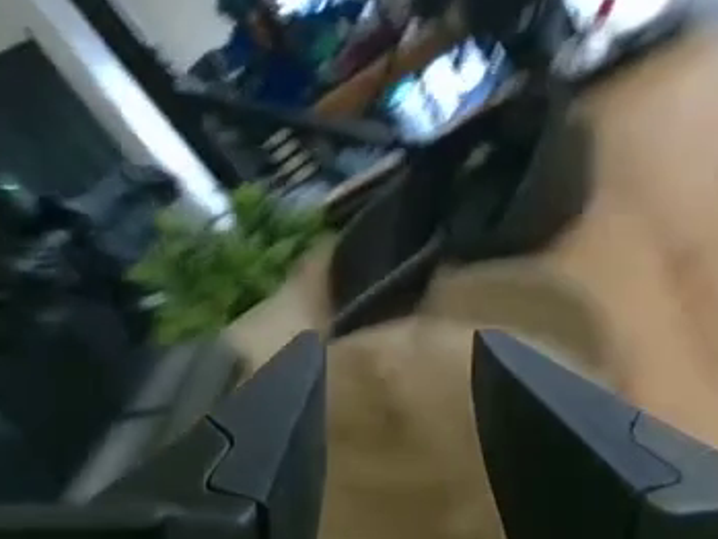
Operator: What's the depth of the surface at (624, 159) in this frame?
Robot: About 52.3cm.
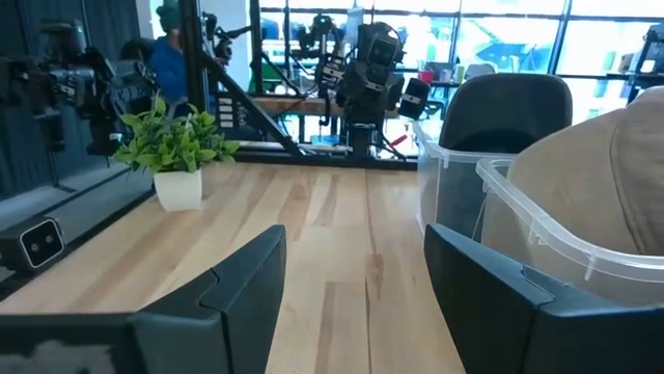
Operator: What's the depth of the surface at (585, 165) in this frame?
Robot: About 26.5cm.
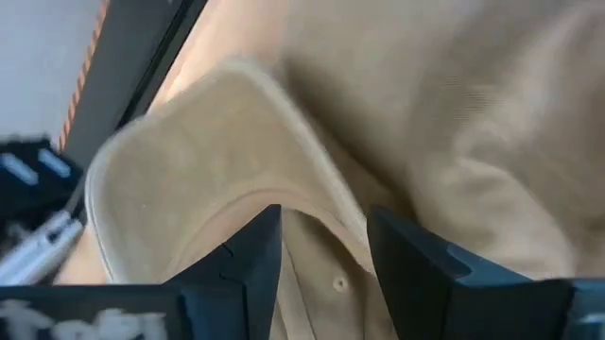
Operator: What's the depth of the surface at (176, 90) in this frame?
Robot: About 21.0cm.
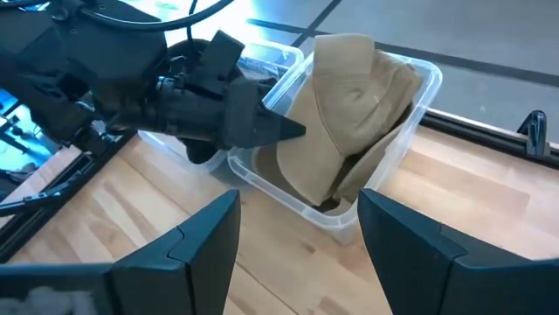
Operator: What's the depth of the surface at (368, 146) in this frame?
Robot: About 35.0cm.
